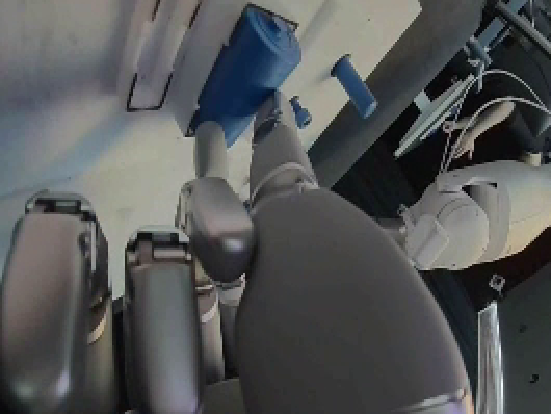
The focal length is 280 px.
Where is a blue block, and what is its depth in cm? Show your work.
Location: (248, 67)
Edges: (216, 61), (273, 95)
Apparent size = √((273 − 216)² + (95 − 61)²) = 66 px
Physical size ≈ 2.9 cm
Depth = focal length × physical size / apparent size = 280 × 2.9 / 66 = 12.3 cm
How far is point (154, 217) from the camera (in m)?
0.223
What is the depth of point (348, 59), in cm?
21.4
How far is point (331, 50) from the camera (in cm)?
19.9
